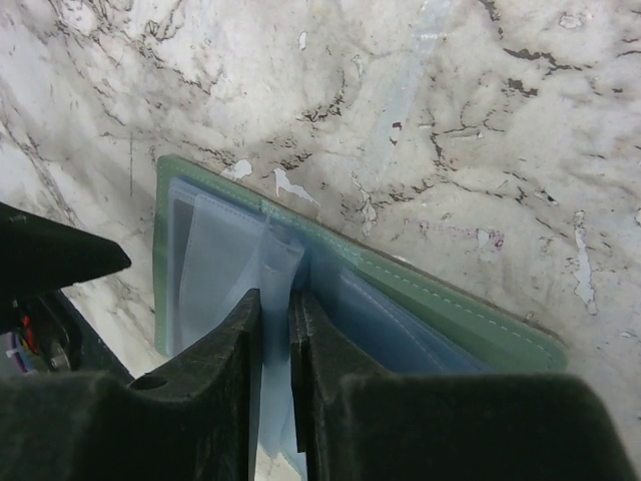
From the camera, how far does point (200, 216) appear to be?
17.8 cm

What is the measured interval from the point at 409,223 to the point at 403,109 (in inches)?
1.21

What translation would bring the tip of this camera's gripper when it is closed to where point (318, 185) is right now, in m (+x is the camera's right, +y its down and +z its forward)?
(0.013, -0.037, -0.010)

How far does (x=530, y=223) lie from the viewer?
4.08 inches

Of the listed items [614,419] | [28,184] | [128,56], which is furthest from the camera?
[28,184]

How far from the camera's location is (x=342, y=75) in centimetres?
12.4

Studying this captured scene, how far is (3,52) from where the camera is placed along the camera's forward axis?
0.26m

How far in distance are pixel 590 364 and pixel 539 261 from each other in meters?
0.03

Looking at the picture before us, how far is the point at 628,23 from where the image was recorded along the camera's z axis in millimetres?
84

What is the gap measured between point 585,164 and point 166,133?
0.15 m

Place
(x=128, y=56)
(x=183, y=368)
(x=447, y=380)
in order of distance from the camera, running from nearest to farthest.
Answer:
(x=447, y=380) → (x=183, y=368) → (x=128, y=56)

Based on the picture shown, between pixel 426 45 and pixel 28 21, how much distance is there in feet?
0.78

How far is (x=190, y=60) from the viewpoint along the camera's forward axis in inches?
6.29

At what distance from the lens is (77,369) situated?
1.057ft

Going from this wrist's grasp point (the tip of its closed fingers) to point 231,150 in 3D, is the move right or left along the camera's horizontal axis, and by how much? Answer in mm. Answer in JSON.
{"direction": "left", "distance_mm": 19}

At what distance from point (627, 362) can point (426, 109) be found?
0.244 feet

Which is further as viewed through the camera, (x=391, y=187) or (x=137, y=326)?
(x=137, y=326)

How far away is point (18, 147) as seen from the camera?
0.941 ft

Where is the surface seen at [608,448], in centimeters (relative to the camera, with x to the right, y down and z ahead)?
(2.0, 1.5, 3.1)

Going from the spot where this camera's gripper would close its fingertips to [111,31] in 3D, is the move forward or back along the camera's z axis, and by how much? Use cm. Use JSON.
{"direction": "forward", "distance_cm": 3.7}

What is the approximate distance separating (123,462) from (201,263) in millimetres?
153

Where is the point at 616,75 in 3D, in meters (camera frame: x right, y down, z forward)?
(0.058, -0.032, 0.087)

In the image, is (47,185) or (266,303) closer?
(266,303)

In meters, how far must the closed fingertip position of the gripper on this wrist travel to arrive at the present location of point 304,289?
0.01

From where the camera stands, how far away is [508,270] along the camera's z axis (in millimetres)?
109

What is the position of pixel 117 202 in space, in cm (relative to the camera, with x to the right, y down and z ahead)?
(-10.6, -2.0, 22.1)

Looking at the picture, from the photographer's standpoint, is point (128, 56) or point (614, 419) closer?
point (614, 419)
